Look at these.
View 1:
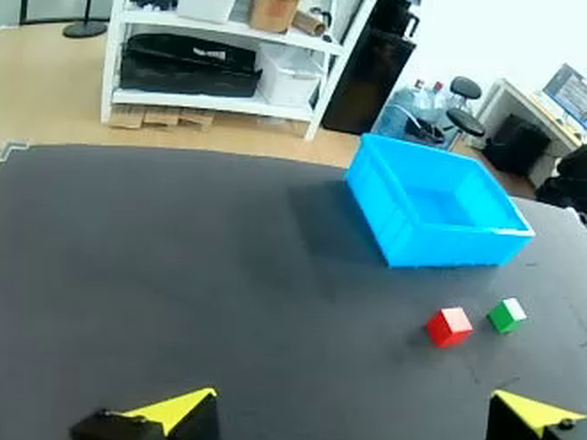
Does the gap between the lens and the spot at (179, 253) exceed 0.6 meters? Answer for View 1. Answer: no
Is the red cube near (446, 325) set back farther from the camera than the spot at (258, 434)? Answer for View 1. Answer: yes
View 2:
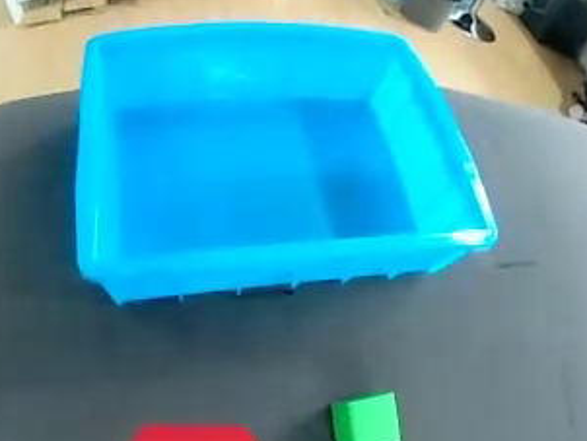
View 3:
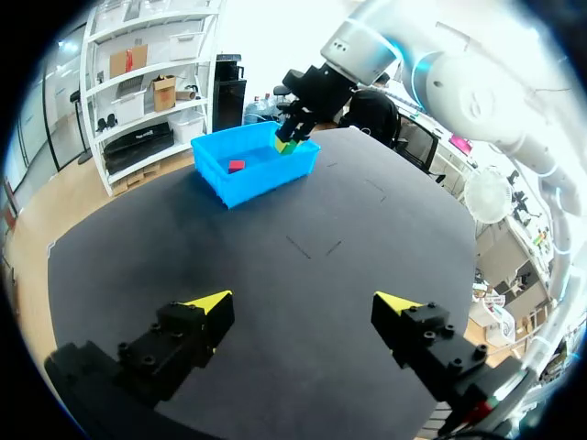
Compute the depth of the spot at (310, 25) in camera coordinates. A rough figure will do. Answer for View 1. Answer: roughly 1.65 meters
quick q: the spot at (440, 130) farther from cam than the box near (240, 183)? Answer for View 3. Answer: yes
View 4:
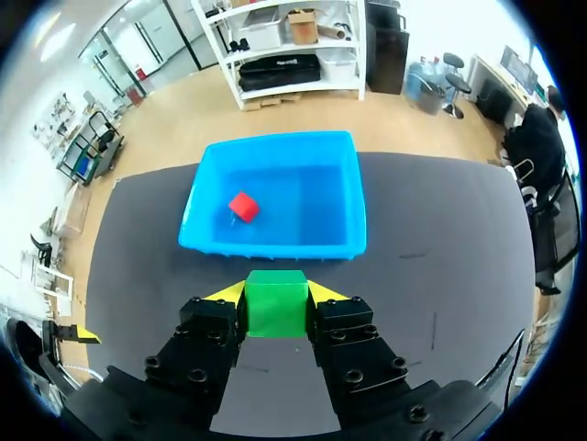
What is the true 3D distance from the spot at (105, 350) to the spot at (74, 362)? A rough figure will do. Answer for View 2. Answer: roughly 0.02 meters
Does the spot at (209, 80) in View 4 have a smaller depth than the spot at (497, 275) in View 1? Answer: no
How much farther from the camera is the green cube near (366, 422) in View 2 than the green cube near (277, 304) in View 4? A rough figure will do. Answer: 0.11 meters
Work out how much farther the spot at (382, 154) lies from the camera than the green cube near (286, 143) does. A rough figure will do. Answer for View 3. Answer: roughly 0.33 meters
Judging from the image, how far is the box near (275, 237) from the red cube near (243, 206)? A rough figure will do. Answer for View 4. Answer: roughly 0.06 meters
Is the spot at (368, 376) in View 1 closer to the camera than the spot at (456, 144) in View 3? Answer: yes
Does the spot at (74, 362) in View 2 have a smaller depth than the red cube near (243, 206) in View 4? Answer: yes
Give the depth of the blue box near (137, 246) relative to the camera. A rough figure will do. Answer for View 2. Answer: roughly 0.24 meters
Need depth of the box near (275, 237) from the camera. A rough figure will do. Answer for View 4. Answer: roughly 0.28 meters
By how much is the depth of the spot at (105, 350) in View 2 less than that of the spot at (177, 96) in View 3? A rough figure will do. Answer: 0.93 meters
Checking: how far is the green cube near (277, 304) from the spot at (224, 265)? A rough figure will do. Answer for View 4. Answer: roughly 0.21 meters
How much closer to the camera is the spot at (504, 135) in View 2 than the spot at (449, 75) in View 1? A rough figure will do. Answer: 1.96 meters
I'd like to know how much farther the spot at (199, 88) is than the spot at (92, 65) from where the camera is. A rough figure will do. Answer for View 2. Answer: roughly 0.07 meters
